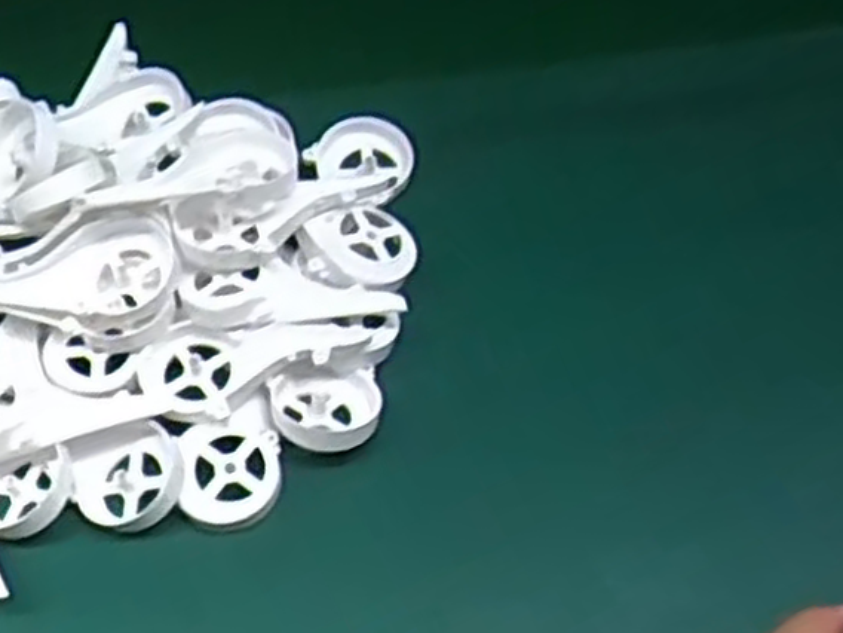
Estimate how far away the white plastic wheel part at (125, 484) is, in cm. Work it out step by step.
Endpoints: (70, 472), (182, 472)
Actual size ≈ 4.5 cm
Apparent size = 182 - 70 = 112 px
Focal length ≈ 1110 px
Distance = focal length · actual size / apparent size = 1110 · 4.5 / 112 = 44.6 cm
